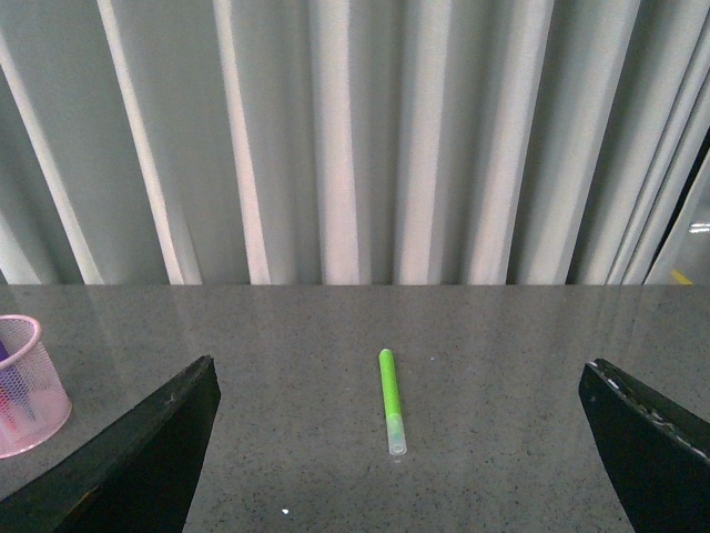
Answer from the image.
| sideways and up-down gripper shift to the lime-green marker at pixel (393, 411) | right: 28 millimetres; down: 266 millimetres |
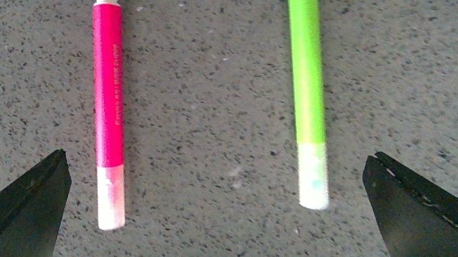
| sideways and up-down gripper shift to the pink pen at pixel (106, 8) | left: 50 millimetres; up: 3 millimetres |
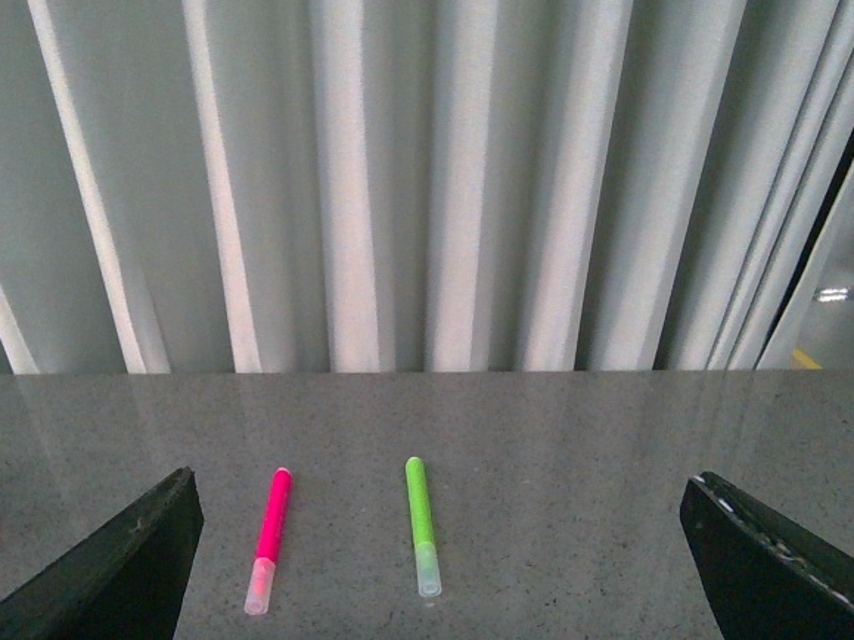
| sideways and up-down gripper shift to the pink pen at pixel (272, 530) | left: 92 millimetres; down: 265 millimetres |
